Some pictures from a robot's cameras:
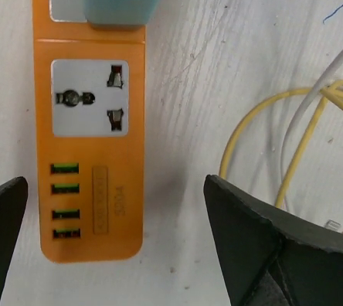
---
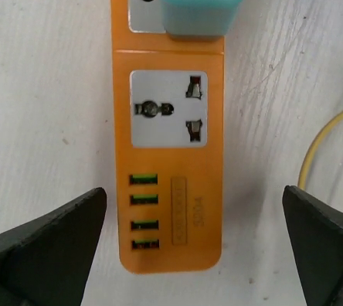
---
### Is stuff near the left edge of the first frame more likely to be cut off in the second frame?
No

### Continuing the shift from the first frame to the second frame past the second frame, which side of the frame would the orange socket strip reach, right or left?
Right

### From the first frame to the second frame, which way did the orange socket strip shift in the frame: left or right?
Right

